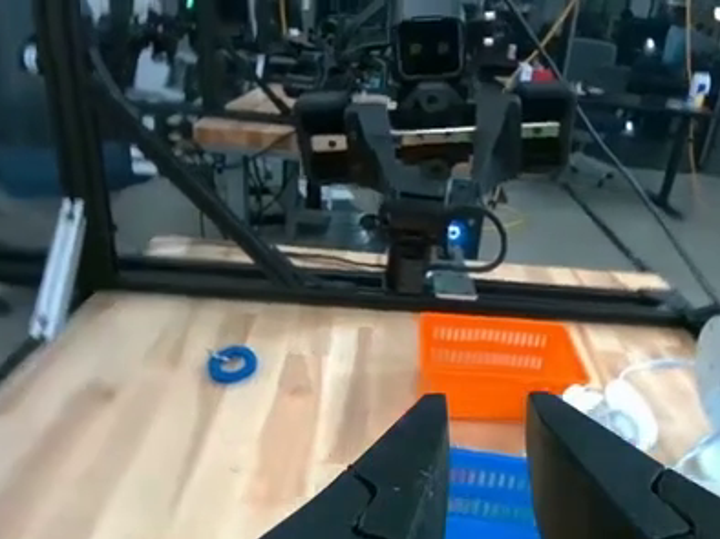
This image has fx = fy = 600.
Input: How broad is the red-orange basket at [492, 359]?
Output: 162 mm
Input: What depth would a depth sensor at the camera report for the red-orange basket at [492, 359]?
Output: 625 mm
